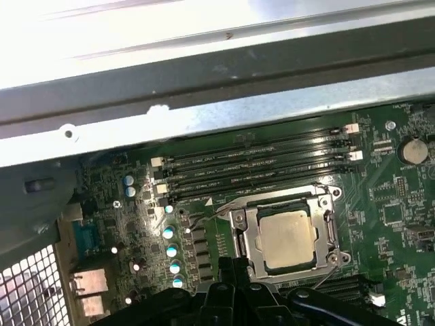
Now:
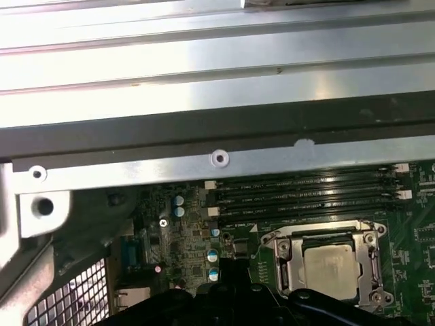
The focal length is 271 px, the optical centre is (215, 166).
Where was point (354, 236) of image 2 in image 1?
[309, 201]
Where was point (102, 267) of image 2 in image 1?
[51, 253]
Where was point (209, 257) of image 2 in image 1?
[165, 233]
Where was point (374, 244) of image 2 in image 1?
[329, 207]
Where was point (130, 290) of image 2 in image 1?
[85, 273]
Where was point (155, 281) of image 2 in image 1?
[115, 262]
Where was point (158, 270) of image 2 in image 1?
[115, 251]
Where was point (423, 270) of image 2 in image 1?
[379, 228]
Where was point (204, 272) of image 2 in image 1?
[163, 249]
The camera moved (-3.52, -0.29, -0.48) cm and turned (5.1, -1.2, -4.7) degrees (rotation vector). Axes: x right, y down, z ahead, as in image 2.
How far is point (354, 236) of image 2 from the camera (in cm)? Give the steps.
Same point in image 1: (309, 201)
Lens distortion: small
Without the rotation = (309, 201) rotated by (-5.1, 1.2, 4.7) degrees = (313, 234)
Shift in x = 313 - 354 = -41 px
Pixels from centre = 313 - 215 = 98 px
Depth = (focal length * move right - pixels from centre * move ahead) / shift = (271 * (-3.52) - 98 * (-0.48)) / (-41) = (-953.92 - (-47.04)) / (-41) = -906.88 / (-41) = 22.1 cm
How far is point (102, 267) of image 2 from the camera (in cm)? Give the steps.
Same point in image 1: (51, 253)
Lens distortion: small
Without the rotation = (51, 253) rotated by (-5.1, 1.2, 4.7) degrees = (46, 265)
Shift in x = 46 - 102 = -56 px
Pixels from centre = 46 - 215 = -169 px
Depth = (focal length * move right - pixels from centre * move ahead) / shift = (271 * (-3.52) - (-169) * (-0.48)) / (-56) = (-953.92 - 81.12) / (-56) = -1035.04 / (-56) = 18.5 cm
